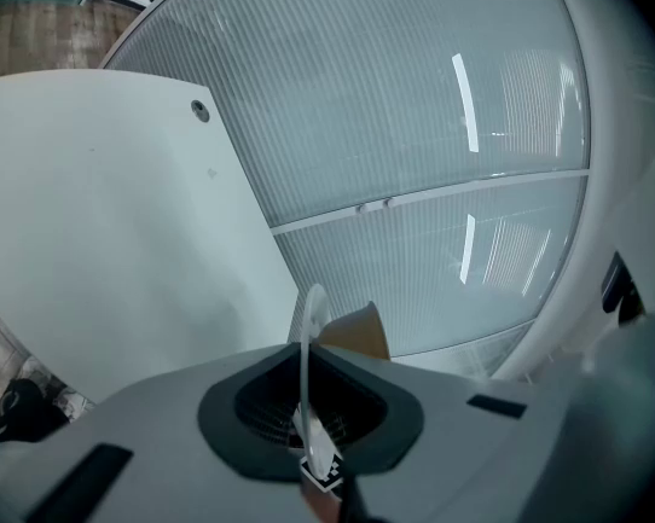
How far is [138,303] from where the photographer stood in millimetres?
166

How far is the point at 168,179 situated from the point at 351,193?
21.16 inches

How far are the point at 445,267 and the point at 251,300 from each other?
0.826m

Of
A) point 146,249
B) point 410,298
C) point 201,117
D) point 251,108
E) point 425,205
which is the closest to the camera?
point 146,249

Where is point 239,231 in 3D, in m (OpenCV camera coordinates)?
(-0.226, -0.079, 0.436)

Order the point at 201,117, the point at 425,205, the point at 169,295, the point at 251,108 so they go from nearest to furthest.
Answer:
1. the point at 169,295
2. the point at 201,117
3. the point at 251,108
4. the point at 425,205

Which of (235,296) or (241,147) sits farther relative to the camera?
(241,147)

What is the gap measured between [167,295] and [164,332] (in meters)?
0.057

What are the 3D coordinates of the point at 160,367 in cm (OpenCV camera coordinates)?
(-23.1, 15.3, 17.3)

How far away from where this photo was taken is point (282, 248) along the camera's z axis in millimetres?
744

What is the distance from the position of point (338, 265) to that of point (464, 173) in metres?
0.610

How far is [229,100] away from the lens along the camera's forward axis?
1.389ft

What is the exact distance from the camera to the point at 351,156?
0.549 metres

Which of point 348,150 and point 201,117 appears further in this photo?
point 348,150

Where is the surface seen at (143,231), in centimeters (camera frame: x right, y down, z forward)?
(-26.5, -4.4, 18.6)

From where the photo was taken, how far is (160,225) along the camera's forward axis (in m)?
0.217

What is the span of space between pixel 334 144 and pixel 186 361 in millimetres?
668

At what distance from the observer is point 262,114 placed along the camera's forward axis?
0.461 m

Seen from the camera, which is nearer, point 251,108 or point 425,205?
point 251,108

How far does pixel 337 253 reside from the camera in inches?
29.79

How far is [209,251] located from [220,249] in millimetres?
35

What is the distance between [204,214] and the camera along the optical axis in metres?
0.320

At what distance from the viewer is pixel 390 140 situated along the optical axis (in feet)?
1.689
